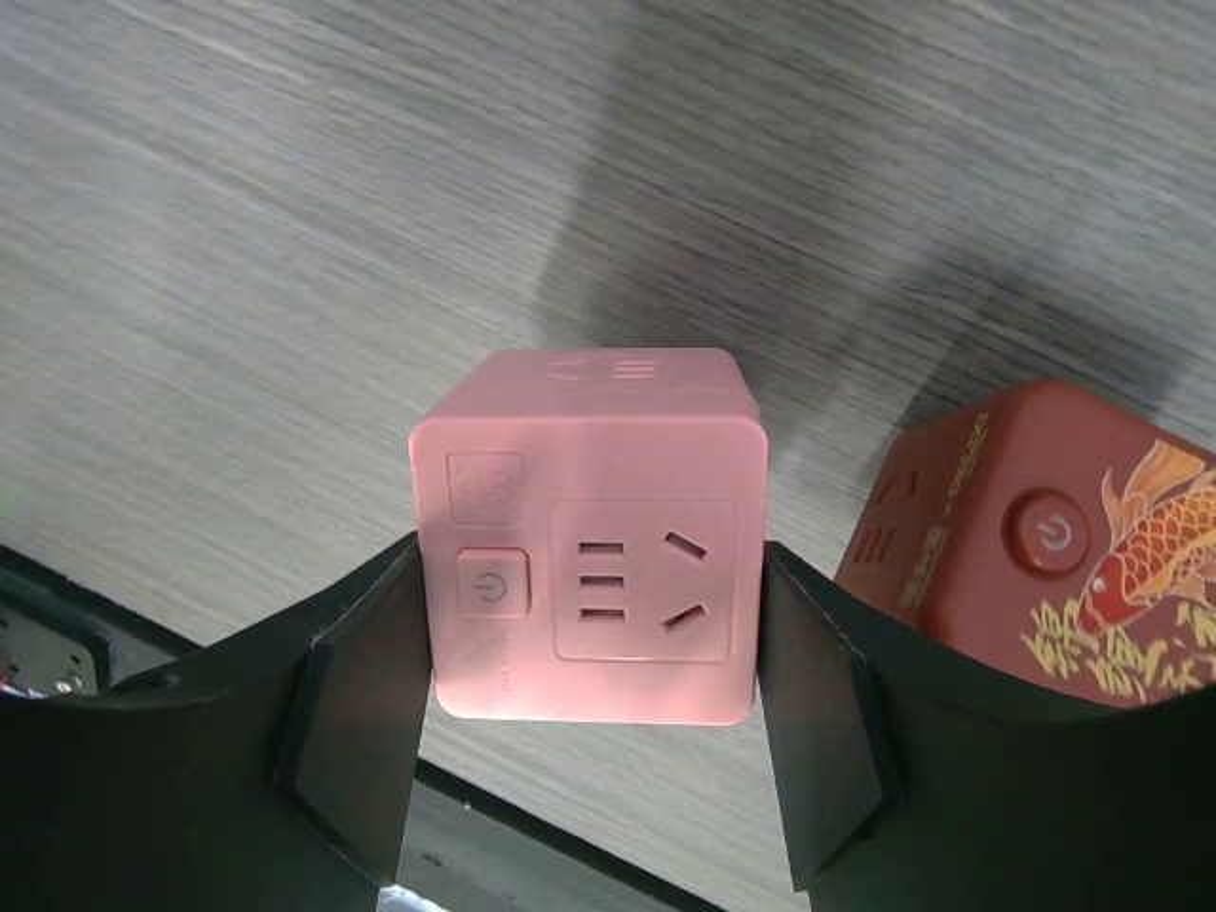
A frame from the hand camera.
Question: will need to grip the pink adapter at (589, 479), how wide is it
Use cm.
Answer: Roughly 5.8 centimeters.

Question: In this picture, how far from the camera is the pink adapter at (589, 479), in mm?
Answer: Roughly 121 millimeters.

